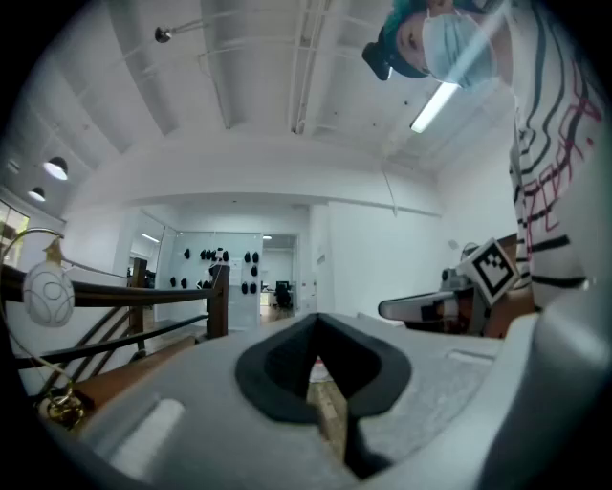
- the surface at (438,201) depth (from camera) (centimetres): 234
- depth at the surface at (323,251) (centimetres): 217
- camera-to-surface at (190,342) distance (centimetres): 60
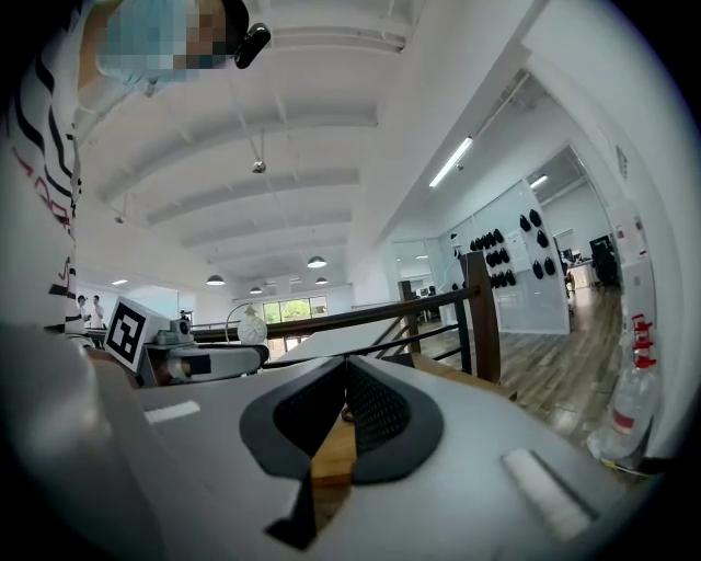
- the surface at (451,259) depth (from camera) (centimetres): 364
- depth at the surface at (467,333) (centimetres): 101
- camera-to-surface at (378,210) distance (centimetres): 278
